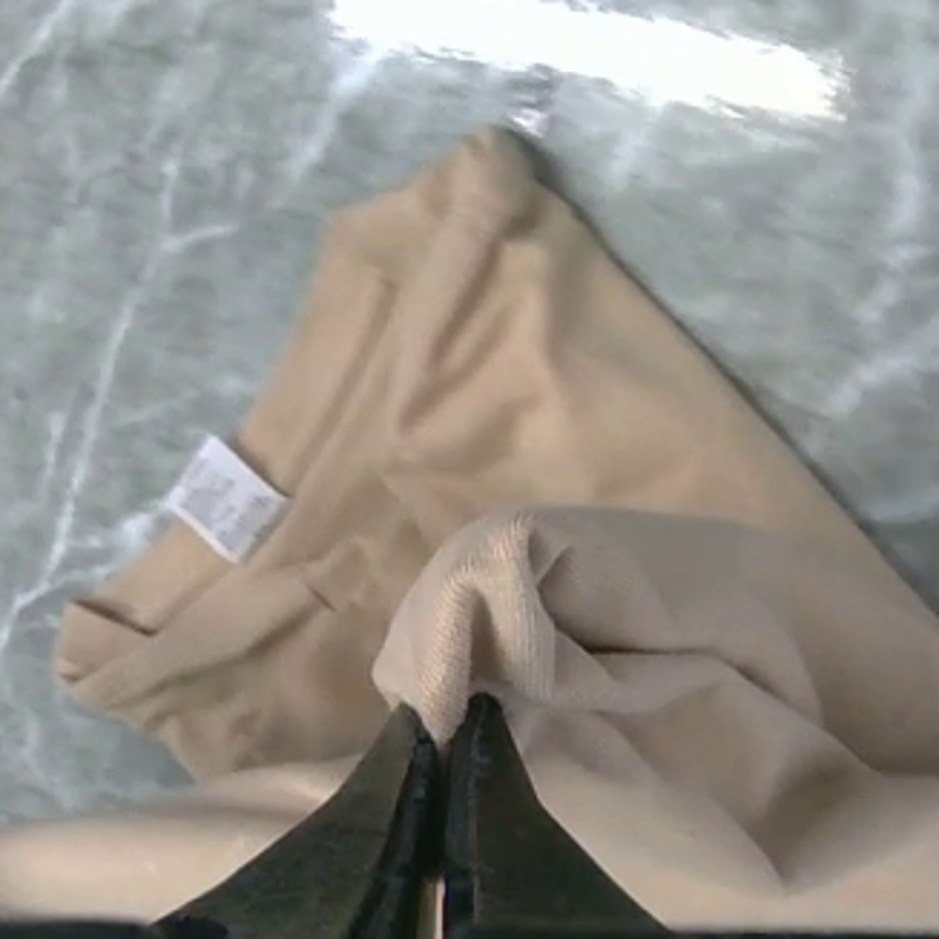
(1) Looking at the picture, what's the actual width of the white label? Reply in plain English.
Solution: 1.3 inches, roughly.
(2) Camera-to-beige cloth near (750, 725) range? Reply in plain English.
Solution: That's 8.9 inches.
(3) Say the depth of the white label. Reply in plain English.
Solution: 13.9 inches or so.
